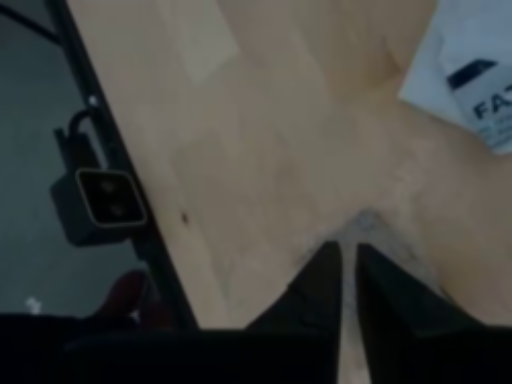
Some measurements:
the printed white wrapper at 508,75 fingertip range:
151 mm
